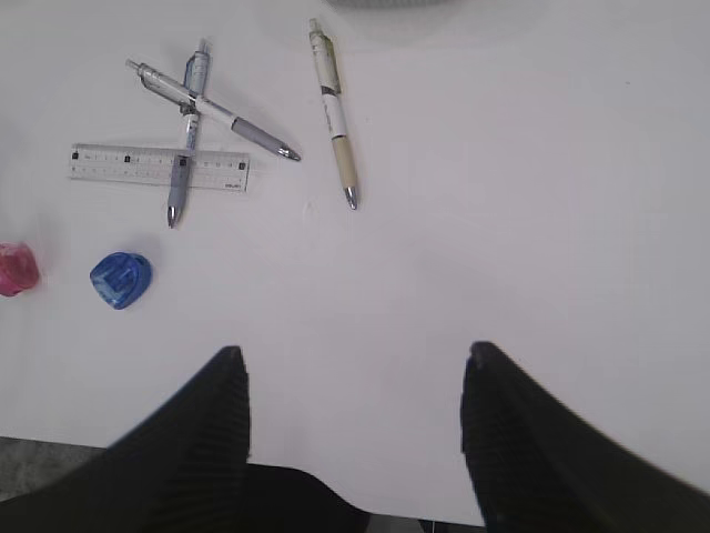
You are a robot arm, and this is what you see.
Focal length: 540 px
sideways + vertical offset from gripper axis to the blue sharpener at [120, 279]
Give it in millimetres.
Move 171 millimetres left and 122 millimetres down.
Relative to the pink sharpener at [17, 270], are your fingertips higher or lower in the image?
The fingertips are lower in the image.
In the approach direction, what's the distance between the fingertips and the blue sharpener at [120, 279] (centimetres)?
27.3 centimetres from the fingertips.
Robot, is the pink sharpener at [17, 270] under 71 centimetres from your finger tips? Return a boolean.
true
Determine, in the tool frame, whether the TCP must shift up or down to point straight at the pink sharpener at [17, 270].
It's down in the gripper's frame.
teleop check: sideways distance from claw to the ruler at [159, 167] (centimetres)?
Best guess: 14.6 centimetres left.
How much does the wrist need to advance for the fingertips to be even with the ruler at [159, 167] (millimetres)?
321 millimetres from the fingertips.
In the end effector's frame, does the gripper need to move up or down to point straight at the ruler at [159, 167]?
You'd move down.
